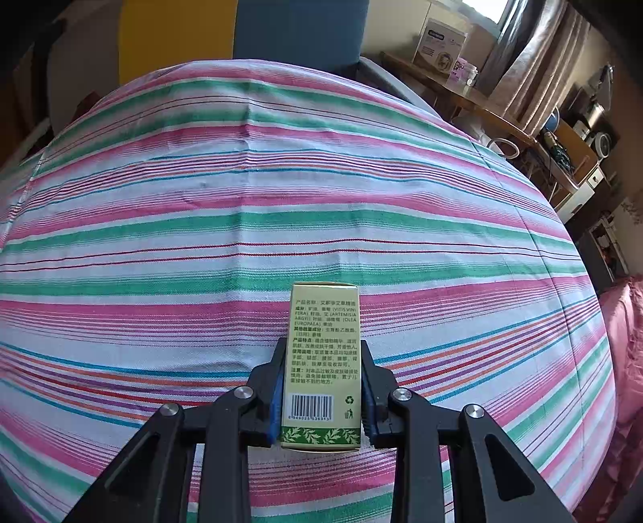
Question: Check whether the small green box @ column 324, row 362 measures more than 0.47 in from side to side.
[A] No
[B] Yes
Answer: B

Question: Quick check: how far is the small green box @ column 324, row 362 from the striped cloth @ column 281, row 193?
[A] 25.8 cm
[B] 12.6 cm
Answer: B

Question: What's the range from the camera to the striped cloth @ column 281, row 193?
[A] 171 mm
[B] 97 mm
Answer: A

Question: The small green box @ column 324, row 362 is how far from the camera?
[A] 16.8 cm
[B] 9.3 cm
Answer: B

